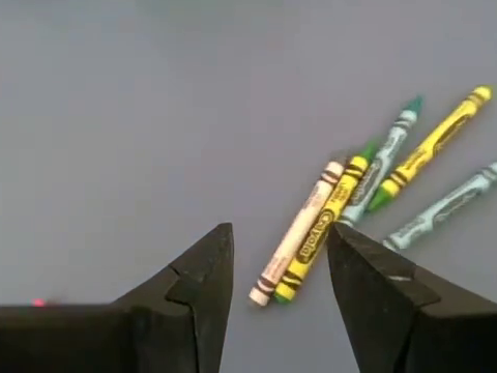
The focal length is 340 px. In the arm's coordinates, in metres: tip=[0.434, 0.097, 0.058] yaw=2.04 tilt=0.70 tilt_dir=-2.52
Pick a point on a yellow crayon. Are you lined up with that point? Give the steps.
Yellow crayon: pixel (293, 278)
Going straight down, the gripper lands at: (286, 260)
Error right in the picture: about 0.003 m
Error up in the picture: about -0.007 m
Picture right, in the arm's axes = (cos(yaw), sin(yaw)) = (cos(2.04), sin(2.04)) = (-0.452, 0.892)
Picture up, in the arm's axes = (-sin(yaw), cos(yaw)) = (-0.892, -0.452)
Move = error right * picture right + error up * picture up = 0.003 * (-0.452, 0.892) + (-0.007) * (-0.892, -0.452) = (0.005, 0.006) m
New position = tip + move = (0.434, 0.097) + (0.005, 0.006) = (0.439, 0.103) m
Length of the move = sqrt(0.005^2 + 0.006^2) = 0.008 m
Lined up (within 0.02 m)? 0.008 < 0.02, so yes
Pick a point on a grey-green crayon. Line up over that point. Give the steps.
Grey-green crayon: pixel (495, 172)
Going straight down, the gripper lands at: (286, 260)
Error right in the picture: about 0.103 m
Error up in the picture: about 0.042 m
Picture right, in the arm's axes = (cos(yaw), sin(yaw)) = (cos(2.04), sin(2.04)) = (-0.452, 0.892)
Picture up, in the arm's axes = (-sin(yaw), cos(yaw)) = (-0.892, -0.452)
Move = error right * picture right + error up * picture up = 0.103 * (-0.452, 0.892) + 0.042 * (-0.892, -0.452) = (-0.084, 0.073) m
New position = tip + move = (0.434, 0.097) + (-0.084, 0.073) = (0.350, 0.170) m
Length of the move = sqrt((-0.084)^2 + 0.073^2) = 0.111 m
Lined up before the move (within 0.02 m)? 0.111 >= 0.02, so no
